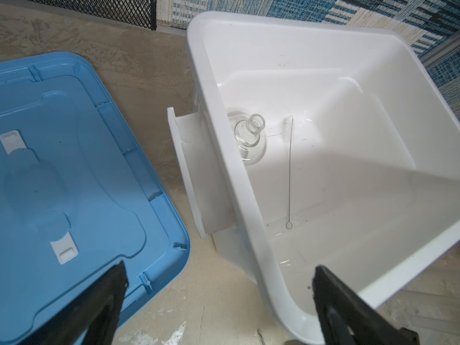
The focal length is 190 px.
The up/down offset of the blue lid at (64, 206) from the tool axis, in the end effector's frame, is 5.5 cm down.
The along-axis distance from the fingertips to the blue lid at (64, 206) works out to 12.6 cm.
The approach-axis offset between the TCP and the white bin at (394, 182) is 19.2 cm.
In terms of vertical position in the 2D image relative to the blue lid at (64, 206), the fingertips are further down.
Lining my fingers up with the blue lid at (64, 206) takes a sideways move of 18.1 cm to the left.
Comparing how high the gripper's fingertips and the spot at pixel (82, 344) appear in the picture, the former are higher.
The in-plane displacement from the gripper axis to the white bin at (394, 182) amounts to 27.5 cm to the right and 6.7 cm down.
